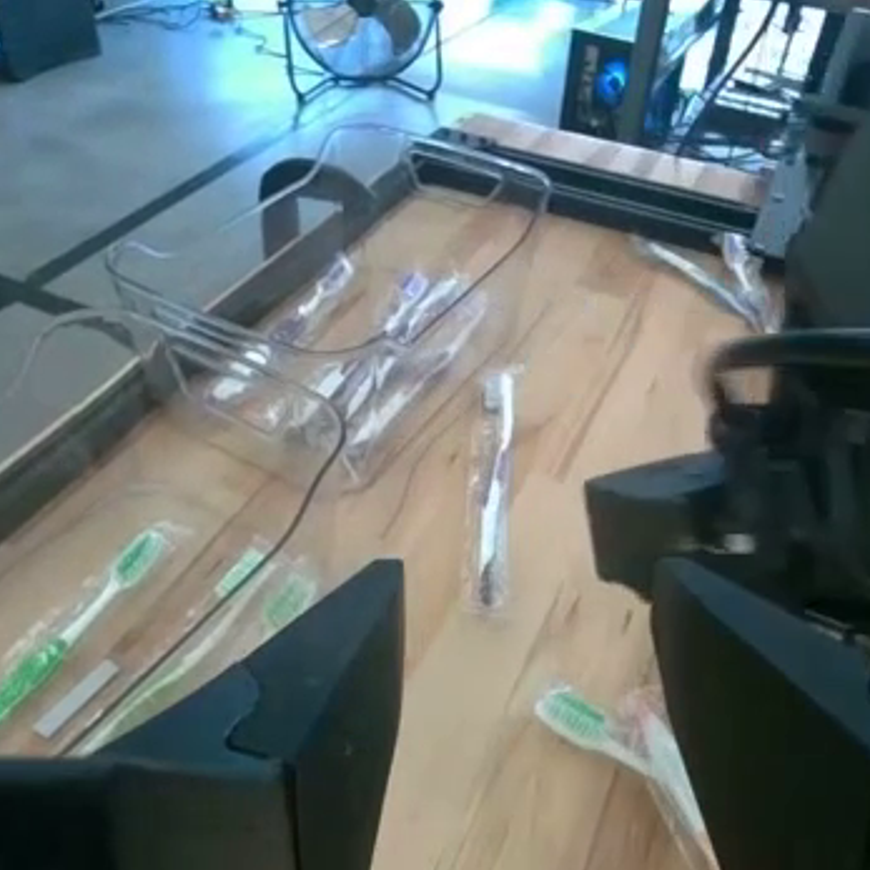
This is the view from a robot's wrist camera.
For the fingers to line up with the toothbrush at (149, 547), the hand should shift 17.3cm left.
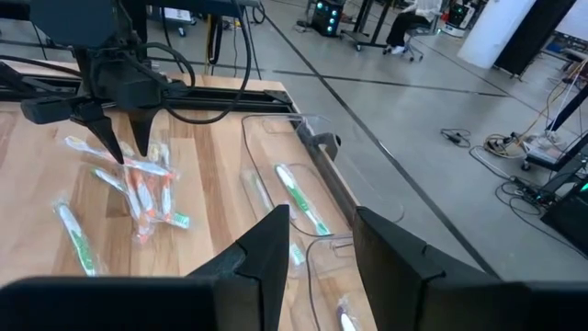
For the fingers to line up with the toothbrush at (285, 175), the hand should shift 2.7cm left.
